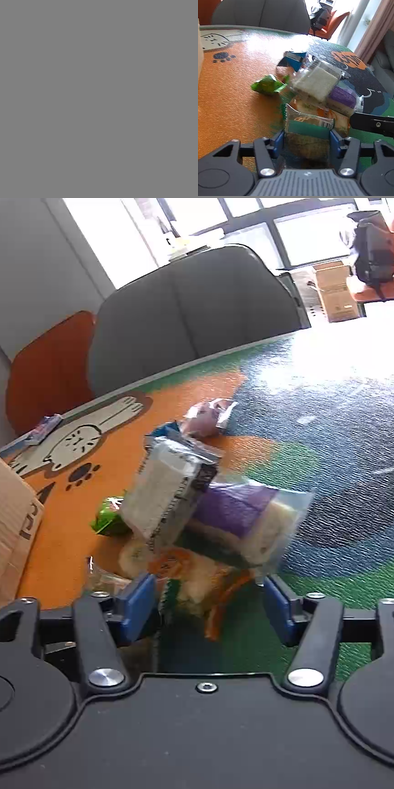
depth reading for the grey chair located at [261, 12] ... 561 millimeters
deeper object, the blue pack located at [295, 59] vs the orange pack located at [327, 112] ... The blue pack
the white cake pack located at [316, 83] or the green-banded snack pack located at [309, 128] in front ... The green-banded snack pack
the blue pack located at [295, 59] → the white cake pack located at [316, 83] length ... 84 millimeters
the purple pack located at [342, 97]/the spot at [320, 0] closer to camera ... The purple pack located at [342, 97]
